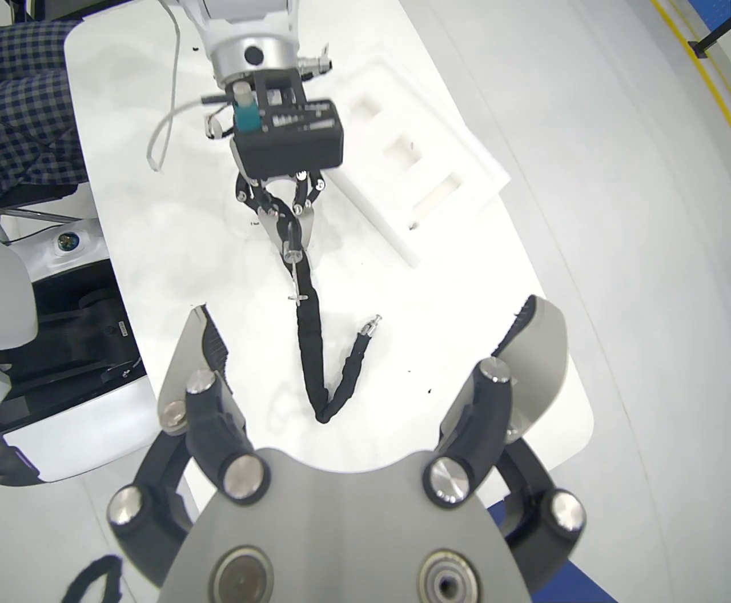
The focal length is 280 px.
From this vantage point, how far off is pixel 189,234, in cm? 39.6 cm
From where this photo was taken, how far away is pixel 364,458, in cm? 38.9 cm
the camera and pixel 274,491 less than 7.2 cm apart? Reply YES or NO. YES
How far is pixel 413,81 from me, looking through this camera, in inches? 17.4 in
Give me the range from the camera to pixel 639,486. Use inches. 41.0 in
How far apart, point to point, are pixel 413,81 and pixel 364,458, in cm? 60.1 cm
